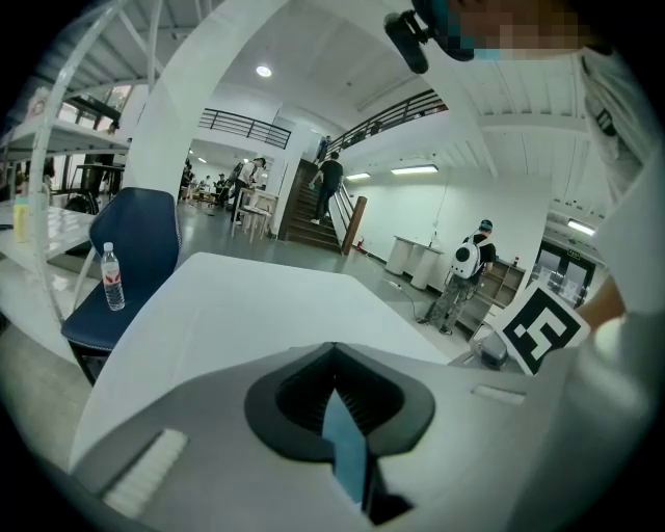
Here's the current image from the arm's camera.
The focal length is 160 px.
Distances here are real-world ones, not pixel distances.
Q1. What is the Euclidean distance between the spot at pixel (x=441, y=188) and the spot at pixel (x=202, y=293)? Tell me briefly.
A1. Just about 3.71 m.

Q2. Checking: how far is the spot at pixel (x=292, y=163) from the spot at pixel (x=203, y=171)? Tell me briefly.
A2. Estimated: 3.76 m.

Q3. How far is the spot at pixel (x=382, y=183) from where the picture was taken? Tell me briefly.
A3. About 3.69 m from the camera.

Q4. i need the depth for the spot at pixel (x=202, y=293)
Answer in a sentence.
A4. The spot at pixel (x=202, y=293) sits about 0.26 m away.

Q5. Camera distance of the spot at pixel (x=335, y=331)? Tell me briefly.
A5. About 0.30 m.

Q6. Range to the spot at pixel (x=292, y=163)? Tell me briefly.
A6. Around 2.45 m.

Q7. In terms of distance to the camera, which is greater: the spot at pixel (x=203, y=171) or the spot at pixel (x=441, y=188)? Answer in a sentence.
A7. It would be the spot at pixel (x=203, y=171).

